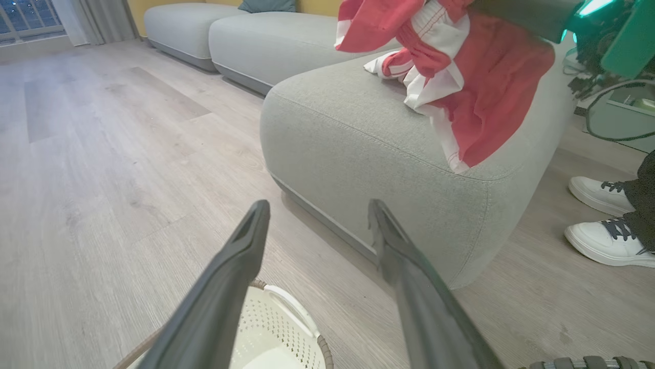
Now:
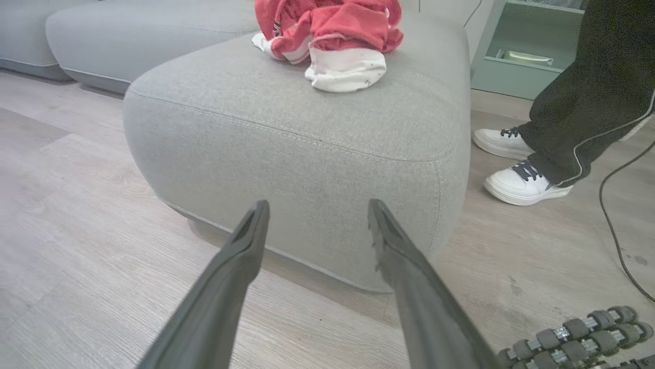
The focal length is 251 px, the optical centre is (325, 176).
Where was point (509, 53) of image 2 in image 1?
[643, 101]
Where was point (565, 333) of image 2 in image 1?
[583, 366]
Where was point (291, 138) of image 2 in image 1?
[376, 143]
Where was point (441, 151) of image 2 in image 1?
[496, 175]
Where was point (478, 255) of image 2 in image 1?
[533, 296]
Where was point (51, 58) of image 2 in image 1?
[207, 53]
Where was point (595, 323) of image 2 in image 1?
[617, 365]
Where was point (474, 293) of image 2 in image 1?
[517, 327]
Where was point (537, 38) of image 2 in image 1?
out of view
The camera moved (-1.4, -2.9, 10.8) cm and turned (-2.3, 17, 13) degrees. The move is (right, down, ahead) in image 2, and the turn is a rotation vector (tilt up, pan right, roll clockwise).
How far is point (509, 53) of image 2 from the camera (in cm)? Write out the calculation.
Match in image 1: (643, 101)
Lens distortion: too large to triangulate
Depth: about 126.1 cm
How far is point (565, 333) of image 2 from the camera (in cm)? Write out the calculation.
Match in image 1: (583, 366)
Lens distortion: too large to triangulate
Depth: about 27.5 cm
